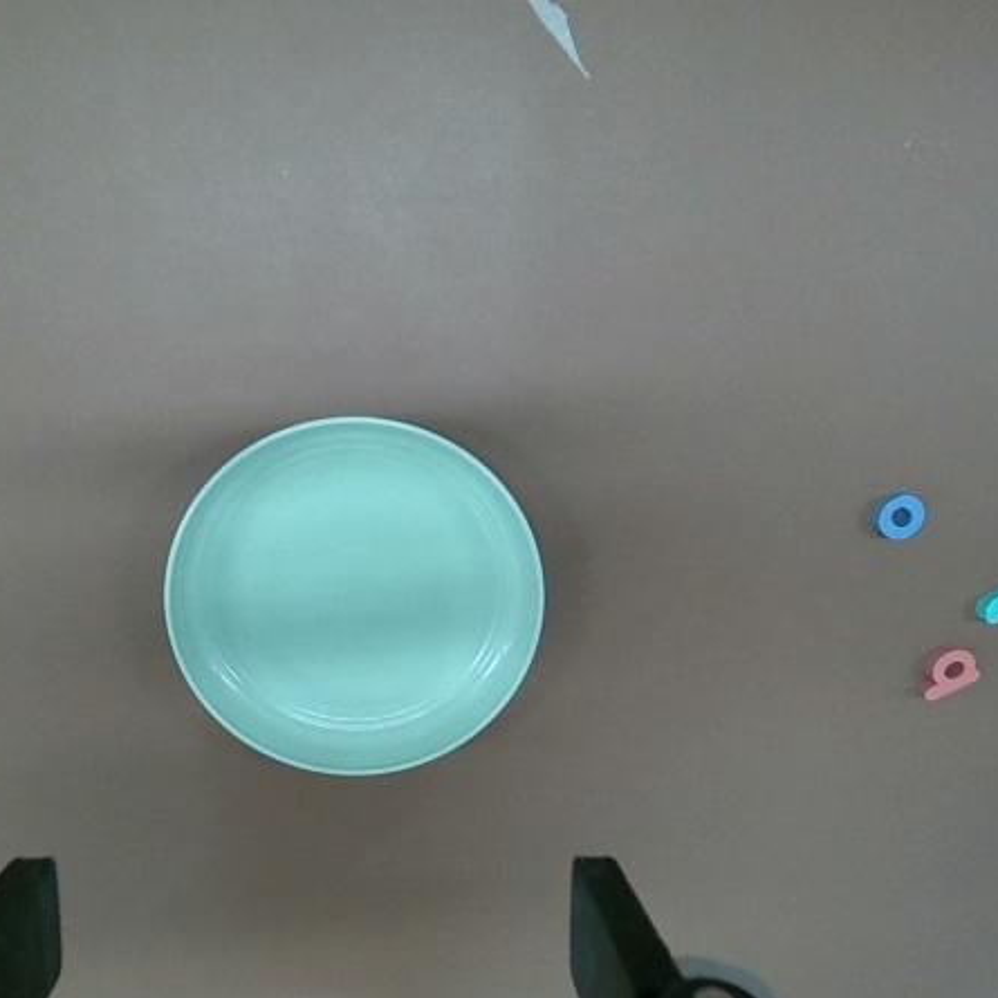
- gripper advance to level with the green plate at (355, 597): 12.3 inches
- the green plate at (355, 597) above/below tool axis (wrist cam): up: 0.3 inches
